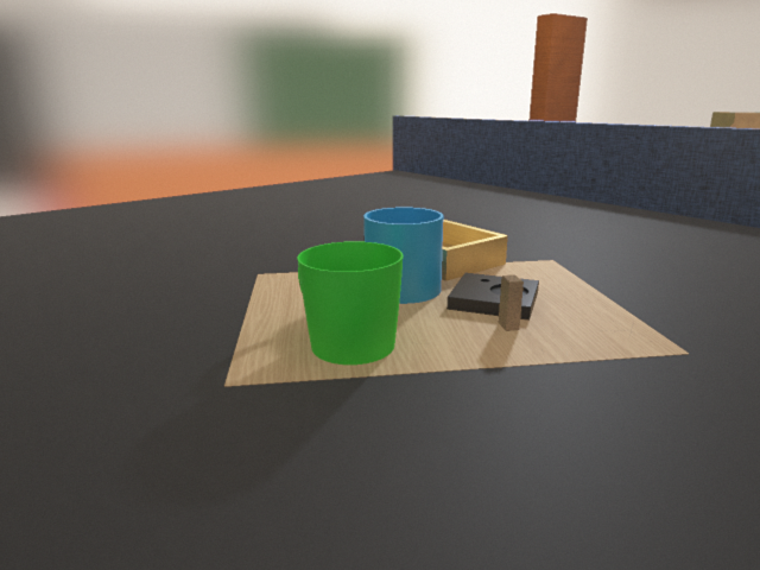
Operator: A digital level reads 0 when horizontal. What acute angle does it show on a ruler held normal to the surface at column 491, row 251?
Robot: About 0 deg.
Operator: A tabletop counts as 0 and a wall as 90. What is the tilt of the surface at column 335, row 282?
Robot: About 87 deg.
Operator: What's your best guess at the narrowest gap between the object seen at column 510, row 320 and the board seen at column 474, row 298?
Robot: About 0.5 inches.
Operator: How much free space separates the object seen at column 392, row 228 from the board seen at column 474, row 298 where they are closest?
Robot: About 0.8 inches.
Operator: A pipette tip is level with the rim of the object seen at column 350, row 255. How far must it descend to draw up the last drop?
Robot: About 3.1 inches.
